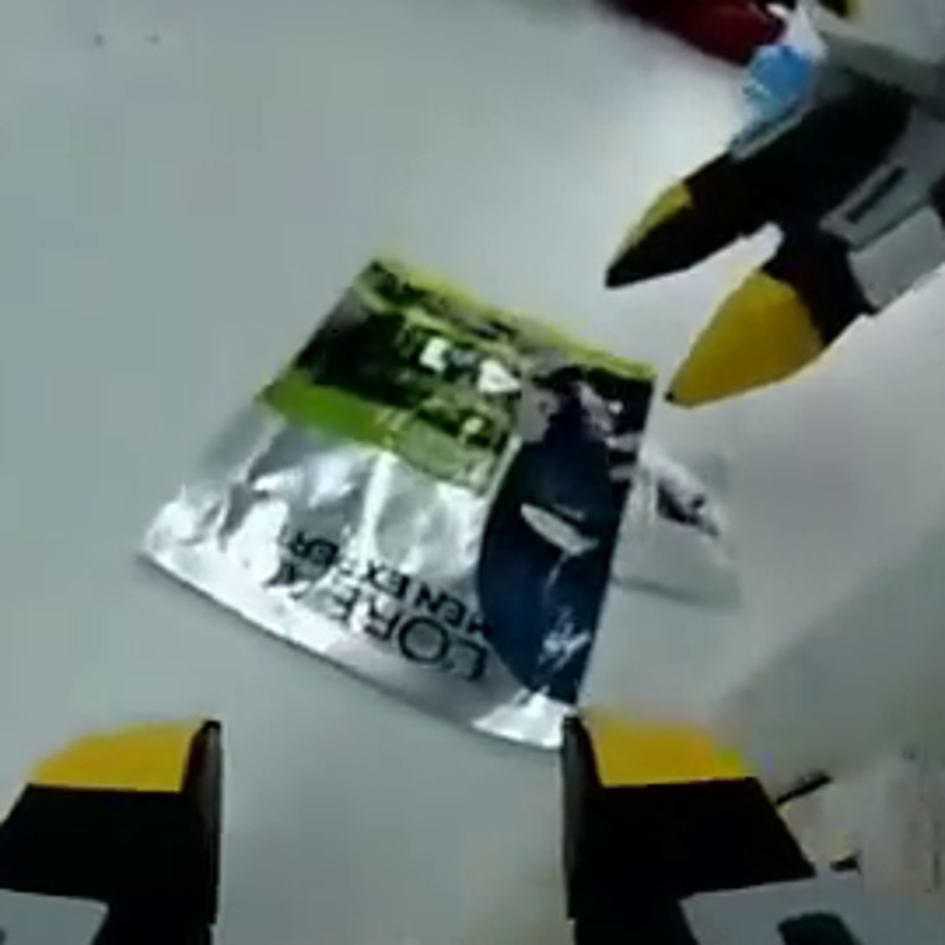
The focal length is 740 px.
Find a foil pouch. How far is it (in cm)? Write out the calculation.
Location: (411, 505)
Edges: (238, 413), (610, 567)
Size in the image = sqrt((610 - 238)**2 + (567 - 413)**2) = 403 px
Physical size ~ 12.0 cm
Distance from the camera = focal length * physical size / size in the image = 740 * 12.0 / 403 = 22.0 cm
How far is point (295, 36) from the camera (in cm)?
45.6
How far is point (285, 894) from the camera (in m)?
0.133
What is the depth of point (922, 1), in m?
0.141
